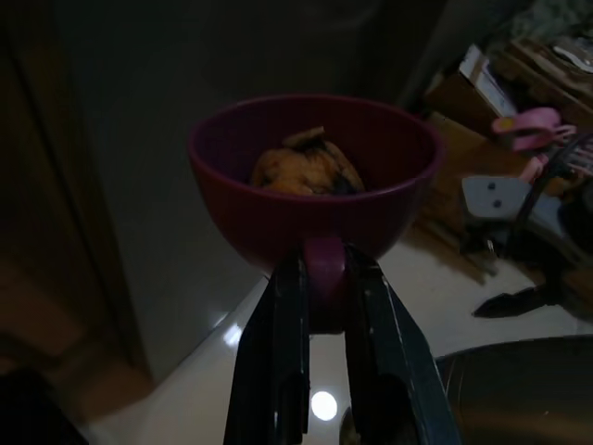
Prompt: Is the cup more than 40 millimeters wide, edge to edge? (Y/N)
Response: Y

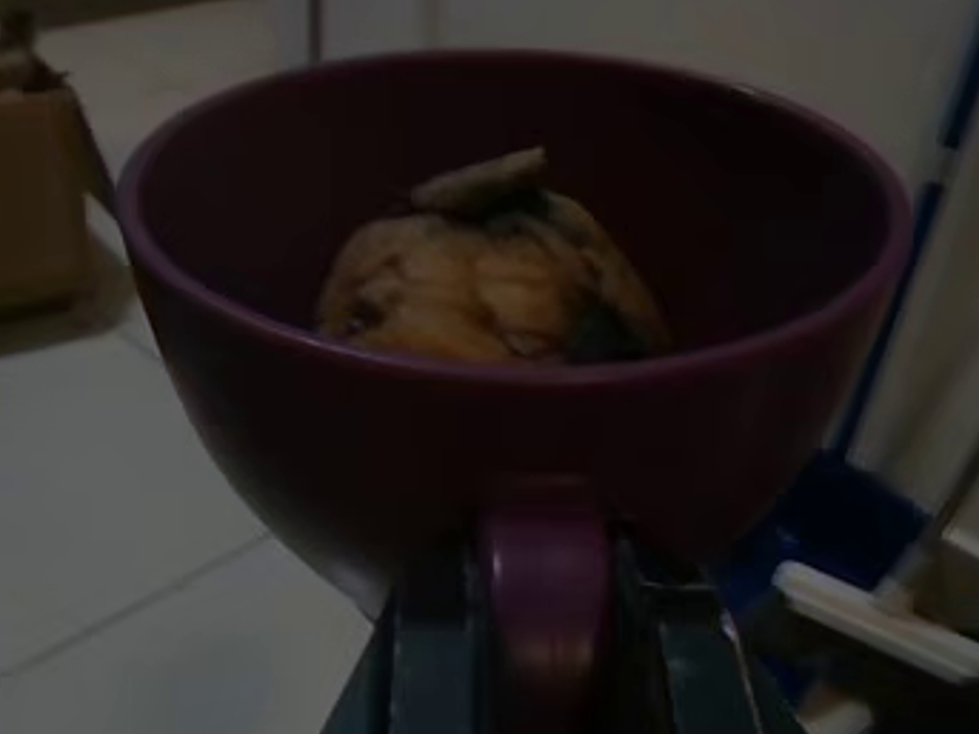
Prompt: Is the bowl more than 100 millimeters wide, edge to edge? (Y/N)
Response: N

